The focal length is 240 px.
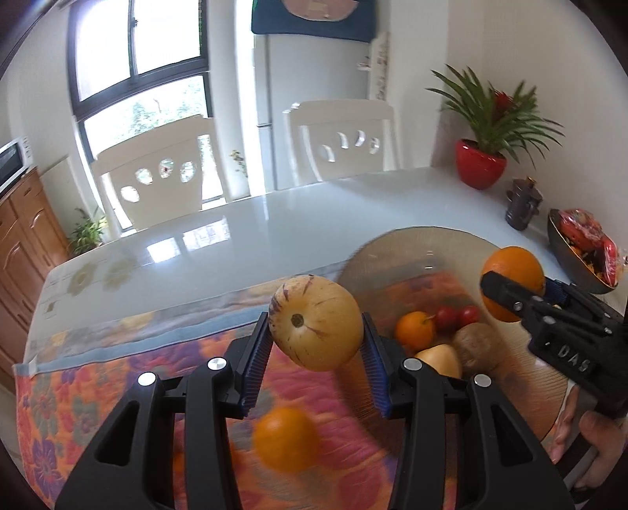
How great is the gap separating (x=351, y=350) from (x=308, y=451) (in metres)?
0.110

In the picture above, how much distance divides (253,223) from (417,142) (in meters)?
0.565

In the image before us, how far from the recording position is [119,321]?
25.1 centimetres

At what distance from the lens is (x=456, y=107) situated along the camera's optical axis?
1.521ft

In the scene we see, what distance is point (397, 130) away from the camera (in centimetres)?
68.3

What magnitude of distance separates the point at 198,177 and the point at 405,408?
2.131ft

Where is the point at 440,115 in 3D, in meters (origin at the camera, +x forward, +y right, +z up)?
(0.518, 0.350, 0.398)

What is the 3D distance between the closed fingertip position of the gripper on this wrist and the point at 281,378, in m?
0.116

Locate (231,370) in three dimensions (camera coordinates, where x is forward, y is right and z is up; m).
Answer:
(0.076, -0.029, -0.039)

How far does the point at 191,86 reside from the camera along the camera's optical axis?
3.763 ft

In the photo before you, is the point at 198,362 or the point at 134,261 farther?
the point at 134,261

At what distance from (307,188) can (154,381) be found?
1.573 ft

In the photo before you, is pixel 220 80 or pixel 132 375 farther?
pixel 220 80

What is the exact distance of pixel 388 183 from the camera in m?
0.530

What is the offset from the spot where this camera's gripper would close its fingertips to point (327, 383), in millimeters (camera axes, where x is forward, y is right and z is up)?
(77, 12, -82)

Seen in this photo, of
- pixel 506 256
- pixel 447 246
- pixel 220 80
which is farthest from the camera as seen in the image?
pixel 220 80

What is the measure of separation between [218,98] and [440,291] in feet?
5.507

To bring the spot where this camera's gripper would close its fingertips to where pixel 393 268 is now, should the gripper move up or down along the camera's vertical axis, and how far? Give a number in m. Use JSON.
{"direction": "up", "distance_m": 0.024}

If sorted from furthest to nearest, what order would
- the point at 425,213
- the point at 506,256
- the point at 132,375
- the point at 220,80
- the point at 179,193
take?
1. the point at 220,80
2. the point at 179,193
3. the point at 425,213
4. the point at 132,375
5. the point at 506,256

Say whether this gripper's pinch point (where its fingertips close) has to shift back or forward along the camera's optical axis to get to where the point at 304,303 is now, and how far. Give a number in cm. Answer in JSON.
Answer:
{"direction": "back", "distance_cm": 3.3}

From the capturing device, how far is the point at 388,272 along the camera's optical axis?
0.274m

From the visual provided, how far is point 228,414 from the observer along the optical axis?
0.063 meters

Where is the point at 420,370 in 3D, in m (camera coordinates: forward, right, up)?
(0.072, 0.036, -0.038)

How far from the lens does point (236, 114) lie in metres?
1.370

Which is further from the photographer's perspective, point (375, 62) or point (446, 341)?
point (375, 62)

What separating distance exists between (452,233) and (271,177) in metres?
0.951

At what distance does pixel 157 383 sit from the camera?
61mm
